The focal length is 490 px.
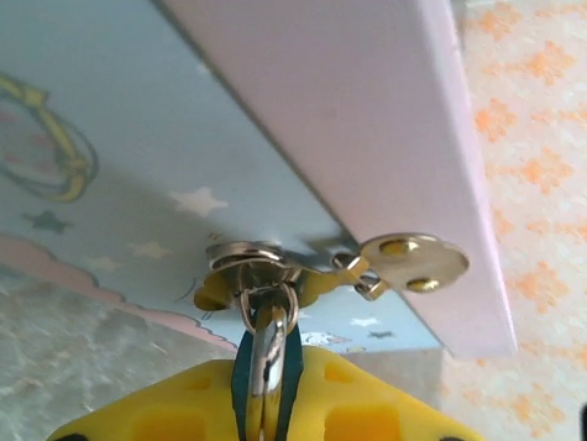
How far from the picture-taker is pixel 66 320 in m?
0.125

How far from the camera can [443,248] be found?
80 mm

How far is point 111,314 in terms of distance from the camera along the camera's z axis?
13.9 cm

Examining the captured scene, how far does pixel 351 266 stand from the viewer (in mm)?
84

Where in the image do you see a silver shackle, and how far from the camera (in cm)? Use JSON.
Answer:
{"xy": [265, 367], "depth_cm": 7.0}

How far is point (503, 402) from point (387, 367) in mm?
271

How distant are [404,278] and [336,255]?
0.014 metres

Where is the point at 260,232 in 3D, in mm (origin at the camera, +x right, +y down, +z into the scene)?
(-5, 2, 75)

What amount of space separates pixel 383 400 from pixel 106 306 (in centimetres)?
9.2

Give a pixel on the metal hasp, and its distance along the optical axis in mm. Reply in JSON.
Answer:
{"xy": [249, 266], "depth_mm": 79}

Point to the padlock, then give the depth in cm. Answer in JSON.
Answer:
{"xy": [294, 379], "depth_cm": 8.1}

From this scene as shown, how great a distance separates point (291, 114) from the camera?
5.2 cm

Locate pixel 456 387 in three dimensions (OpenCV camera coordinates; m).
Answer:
(0.195, 0.200, 0.606)

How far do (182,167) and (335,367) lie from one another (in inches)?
1.73

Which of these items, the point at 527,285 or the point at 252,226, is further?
the point at 527,285

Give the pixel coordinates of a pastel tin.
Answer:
(51, 92)

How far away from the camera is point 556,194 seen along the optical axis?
60.5cm

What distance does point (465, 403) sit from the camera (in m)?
0.599

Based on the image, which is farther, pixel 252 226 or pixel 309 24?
pixel 252 226

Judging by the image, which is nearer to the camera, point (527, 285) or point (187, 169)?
point (187, 169)

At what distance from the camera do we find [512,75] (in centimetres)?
65.5
